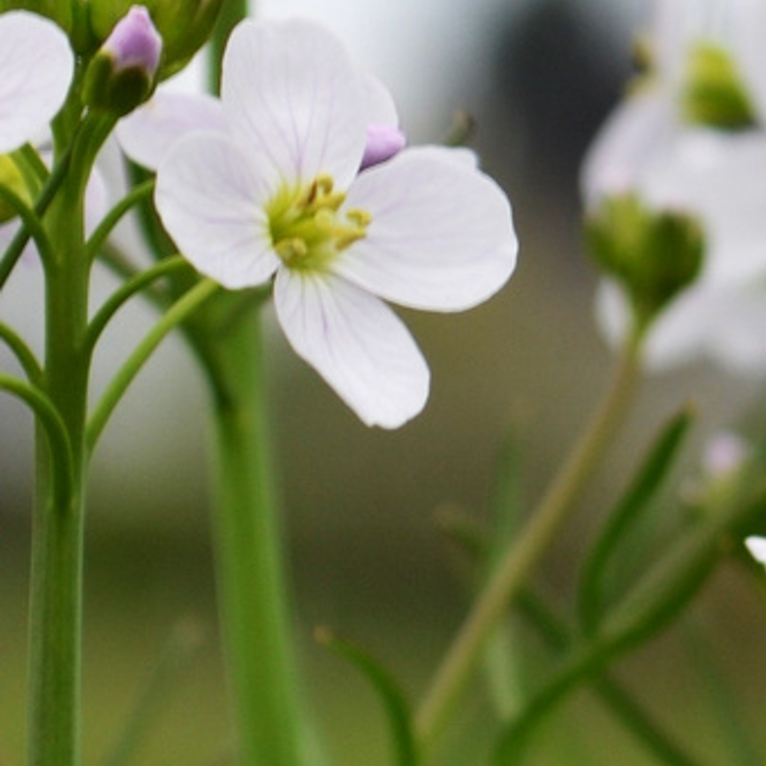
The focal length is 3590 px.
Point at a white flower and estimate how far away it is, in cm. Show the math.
Location: (329, 210)
Edges: (221, 88), (425, 398)
Size in the image = sqrt((425 - 221)^2 + (398 - 88)^2) = 371 px
Physical size ≈ 1.8 cm
Distance from the camera = focal length * physical size / size in the image = 3590 * 1.8 / 371 = 17.4 cm
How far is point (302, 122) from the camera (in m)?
0.176
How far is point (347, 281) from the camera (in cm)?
18.0
